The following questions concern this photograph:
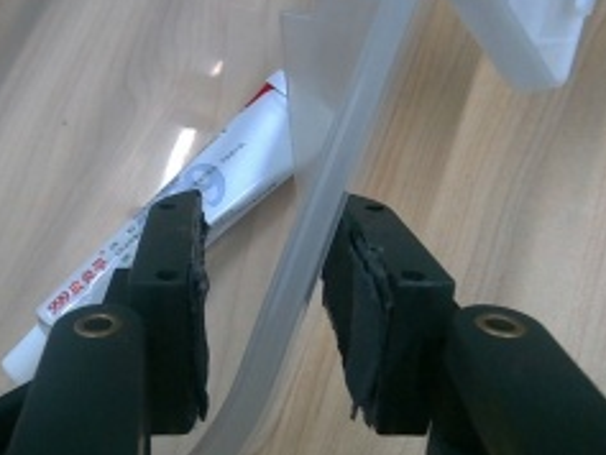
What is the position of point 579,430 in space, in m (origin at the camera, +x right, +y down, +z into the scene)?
(0.028, 0.021, 0.060)

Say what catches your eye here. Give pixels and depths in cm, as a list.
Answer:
- white tube (251, 159): 18.3 cm

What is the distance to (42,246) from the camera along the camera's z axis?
0.187 meters

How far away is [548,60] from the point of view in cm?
13.9

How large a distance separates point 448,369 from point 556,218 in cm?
12.9

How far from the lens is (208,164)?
7.05 inches

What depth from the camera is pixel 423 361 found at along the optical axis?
0.269ft

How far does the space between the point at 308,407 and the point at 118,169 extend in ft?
0.351

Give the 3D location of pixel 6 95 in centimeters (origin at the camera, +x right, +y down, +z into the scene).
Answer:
(-12.0, -5.4, 21.2)

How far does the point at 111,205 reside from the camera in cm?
19.2

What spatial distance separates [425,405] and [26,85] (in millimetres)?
202

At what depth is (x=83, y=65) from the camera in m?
0.216

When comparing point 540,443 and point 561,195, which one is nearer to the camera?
point 540,443

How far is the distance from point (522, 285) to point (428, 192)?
0.133 feet

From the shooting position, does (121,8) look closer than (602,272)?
No

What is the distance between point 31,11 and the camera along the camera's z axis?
8.96 inches

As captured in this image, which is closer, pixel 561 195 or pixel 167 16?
pixel 561 195

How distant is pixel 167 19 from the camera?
0.733 feet
